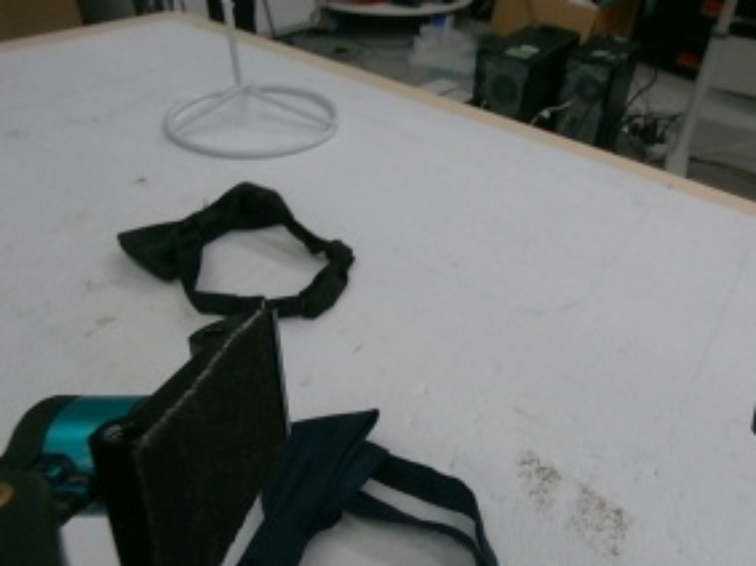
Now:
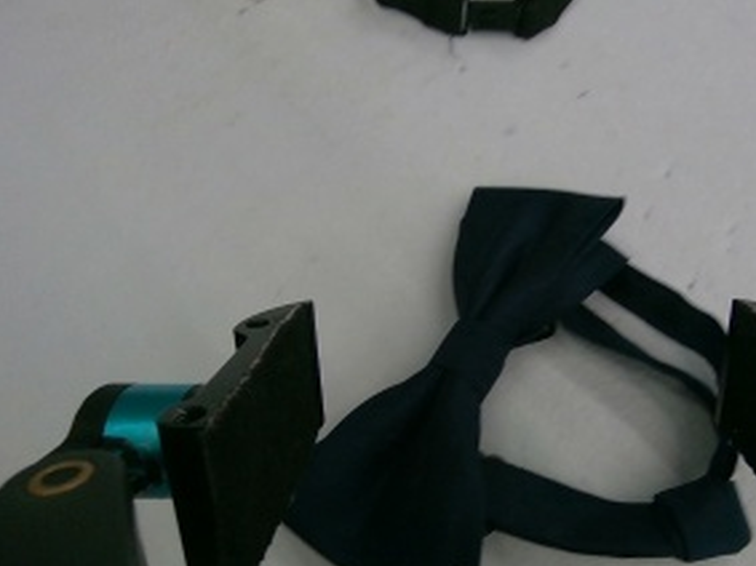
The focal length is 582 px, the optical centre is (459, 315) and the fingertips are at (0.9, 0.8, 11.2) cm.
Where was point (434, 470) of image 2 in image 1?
out of view
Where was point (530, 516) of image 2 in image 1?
out of view
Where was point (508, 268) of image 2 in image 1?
[304, 478]
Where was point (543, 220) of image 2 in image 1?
[324, 435]
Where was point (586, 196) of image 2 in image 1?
[356, 413]
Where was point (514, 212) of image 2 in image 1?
[306, 435]
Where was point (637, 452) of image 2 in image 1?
out of view
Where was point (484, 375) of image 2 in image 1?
[286, 561]
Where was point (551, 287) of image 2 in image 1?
[330, 481]
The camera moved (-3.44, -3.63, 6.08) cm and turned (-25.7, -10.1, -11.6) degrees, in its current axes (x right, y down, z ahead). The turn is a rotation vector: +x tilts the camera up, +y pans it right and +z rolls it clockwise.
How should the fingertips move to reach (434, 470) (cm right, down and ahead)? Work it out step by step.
Match in image 1: out of view, so can't triangulate
Estimated depth ≈ 14.2 cm
Right of the camera = (x - centre x) · depth / focal length = (434 - 459) · 14.2 / 582 = -0.6 cm
Down from the camera = (y - centre y) · depth / focal length = (470 - 315) · 14.2 / 582 = 3.8 cm
From the fingertips = (right, down, depth) - fingertips = (-0.6, 3.8, 14.2) - (0.9, 0.8, 11.2) = (-1.5, 3.0, 3.0) cm
Would closing now pinch that exact spot? no
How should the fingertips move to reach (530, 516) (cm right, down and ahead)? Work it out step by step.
Match in image 1: out of view, so can't triangulate
Estimated depth ≈ 15.1 cm
Right of the camera = (x - centre x) · depth / focal length = (530 - 459) · 15.1 / 582 = 1.8 cm
Down from the camera = (y - centre y) · depth / focal length = (516 - 315) · 15.1 / 582 = 5.2 cm
From the fingertips = (right, down, depth) - fingertips = (1.8, 5.2, 15.1) - (0.9, 0.8, 11.2) = (0.9, 4.4, 3.9) cm
Would closing now pinch that exact spot? no
